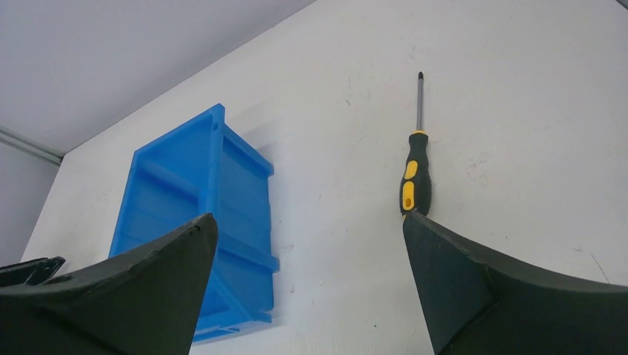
**Would a person carrying the blue bin seen at x=199, y=173 over to the screwdriver seen at x=415, y=190 have to move it toward the right or the left side of the photo?**
Right

**After a forward step of 2 inches, would the gripper's fingertips sit beyond the screwdriver seen at x=415, y=190?**
No

**With the camera as the reference point, is the screwdriver seen at x=415, y=190 farther or closer than the blue bin seen at x=199, y=173?**
Closer

